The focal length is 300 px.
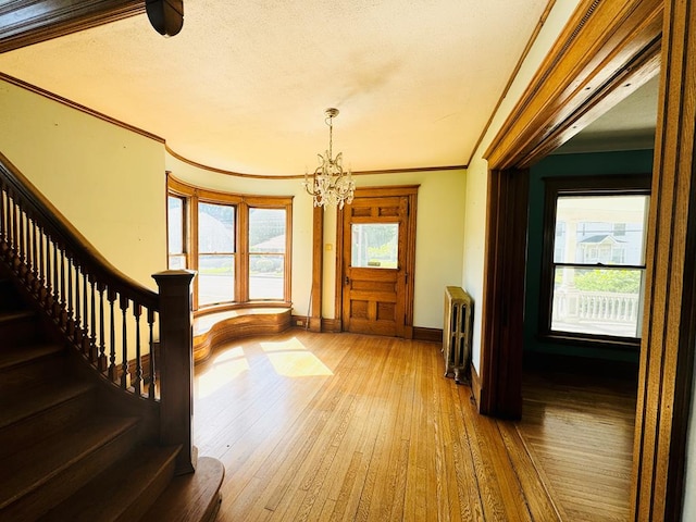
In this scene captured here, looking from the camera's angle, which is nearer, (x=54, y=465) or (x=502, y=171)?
(x=54, y=465)

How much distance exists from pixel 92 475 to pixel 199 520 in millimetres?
560

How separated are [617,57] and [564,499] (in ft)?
7.31

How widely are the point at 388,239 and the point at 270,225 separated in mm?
2044

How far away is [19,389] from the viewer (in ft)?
5.14

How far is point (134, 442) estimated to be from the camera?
5.40ft

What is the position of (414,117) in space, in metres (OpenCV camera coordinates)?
(0.60, -1.28, 2.64)

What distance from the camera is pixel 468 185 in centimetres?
402

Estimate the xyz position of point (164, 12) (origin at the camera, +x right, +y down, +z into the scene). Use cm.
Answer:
(-69, -94, 112)

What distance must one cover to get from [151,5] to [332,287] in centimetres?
406

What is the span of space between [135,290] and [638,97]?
3.70 m

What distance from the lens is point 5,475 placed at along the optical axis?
1.22 meters

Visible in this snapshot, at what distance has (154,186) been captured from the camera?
3.19 m

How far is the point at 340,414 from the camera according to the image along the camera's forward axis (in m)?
2.52

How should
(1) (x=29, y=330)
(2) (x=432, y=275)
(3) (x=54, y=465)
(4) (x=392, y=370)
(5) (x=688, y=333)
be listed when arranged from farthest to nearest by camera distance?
(2) (x=432, y=275)
(4) (x=392, y=370)
(1) (x=29, y=330)
(3) (x=54, y=465)
(5) (x=688, y=333)

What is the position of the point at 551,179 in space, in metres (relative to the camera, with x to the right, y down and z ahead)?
(2.35, -0.93, 3.40)

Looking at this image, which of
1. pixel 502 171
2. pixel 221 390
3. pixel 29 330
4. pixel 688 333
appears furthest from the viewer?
pixel 221 390

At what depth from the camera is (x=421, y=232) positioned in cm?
441

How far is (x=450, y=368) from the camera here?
325cm

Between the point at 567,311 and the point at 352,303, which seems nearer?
the point at 567,311

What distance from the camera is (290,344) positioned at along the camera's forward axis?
4.26 metres

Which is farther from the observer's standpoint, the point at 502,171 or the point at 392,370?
the point at 392,370

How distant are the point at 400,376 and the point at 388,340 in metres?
1.17
